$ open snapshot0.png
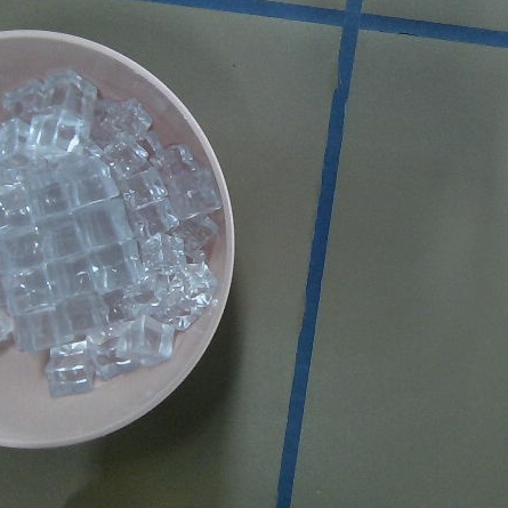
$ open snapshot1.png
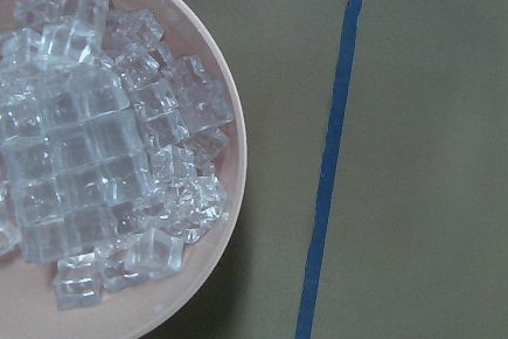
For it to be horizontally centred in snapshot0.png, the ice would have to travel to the right.
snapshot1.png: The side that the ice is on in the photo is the left.
